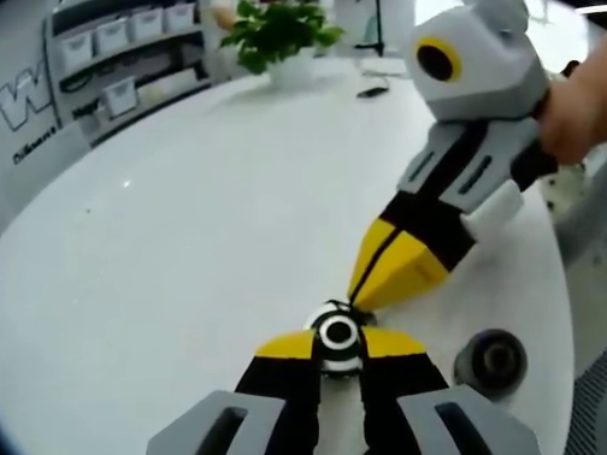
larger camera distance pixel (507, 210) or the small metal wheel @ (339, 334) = small metal wheel @ (339, 334)
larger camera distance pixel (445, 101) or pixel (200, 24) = pixel (200, 24)
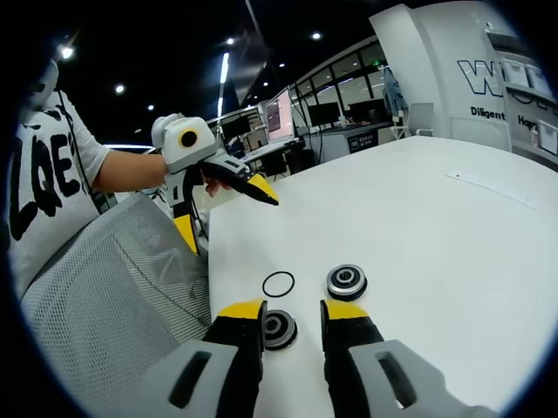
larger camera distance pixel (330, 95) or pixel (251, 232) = pixel (330, 95)
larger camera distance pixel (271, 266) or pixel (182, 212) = pixel (271, 266)
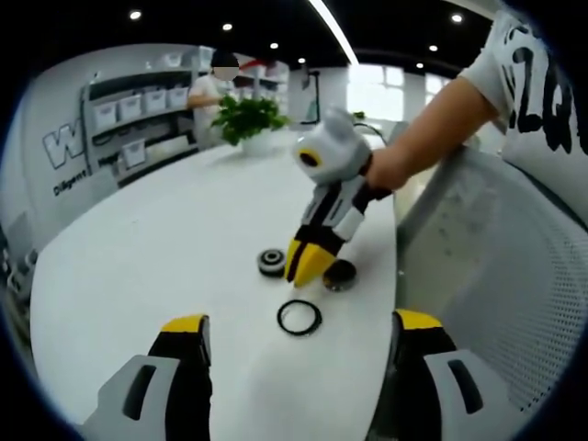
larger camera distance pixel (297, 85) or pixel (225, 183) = pixel (297, 85)
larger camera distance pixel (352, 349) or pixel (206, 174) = pixel (206, 174)
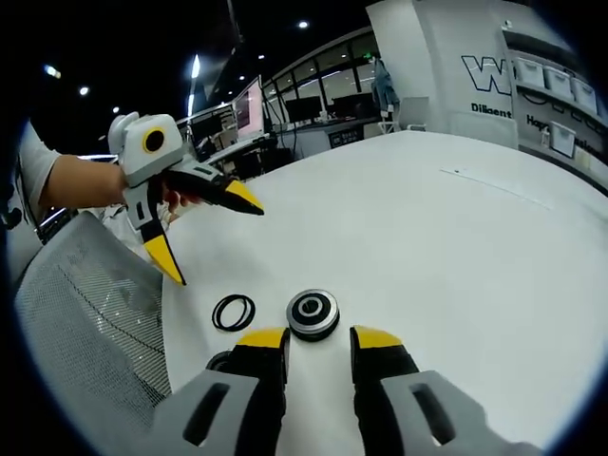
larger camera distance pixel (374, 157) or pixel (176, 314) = pixel (374, 157)
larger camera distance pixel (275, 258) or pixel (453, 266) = pixel (275, 258)
